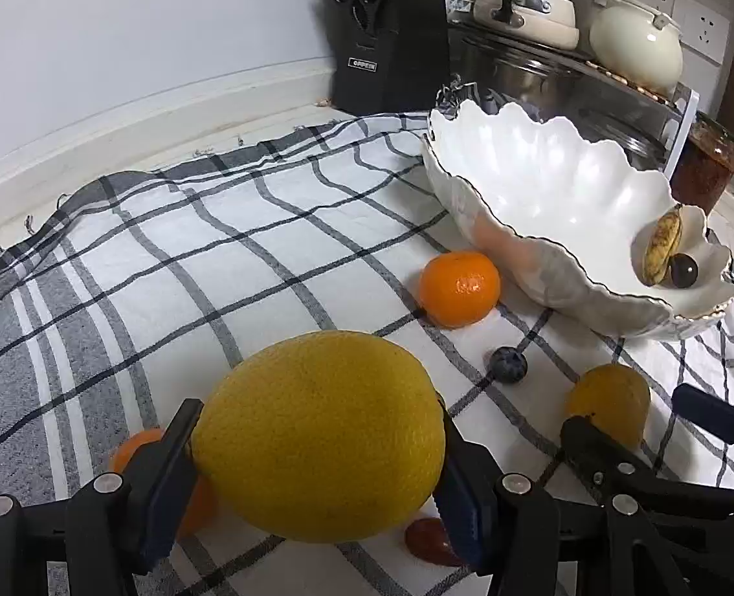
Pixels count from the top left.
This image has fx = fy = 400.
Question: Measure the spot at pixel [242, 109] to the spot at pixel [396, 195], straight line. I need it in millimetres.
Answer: That's roughly 231 millimetres.

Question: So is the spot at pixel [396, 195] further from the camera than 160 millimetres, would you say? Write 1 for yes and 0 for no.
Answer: 1

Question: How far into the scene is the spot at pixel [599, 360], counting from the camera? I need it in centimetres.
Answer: Depth: 22.8 centimetres.

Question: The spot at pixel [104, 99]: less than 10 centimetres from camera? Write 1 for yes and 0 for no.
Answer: 0

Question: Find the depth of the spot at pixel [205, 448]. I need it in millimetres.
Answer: The spot at pixel [205, 448] sits about 80 millimetres away.

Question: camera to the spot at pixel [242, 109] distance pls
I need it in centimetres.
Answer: Approximately 41.5 centimetres.

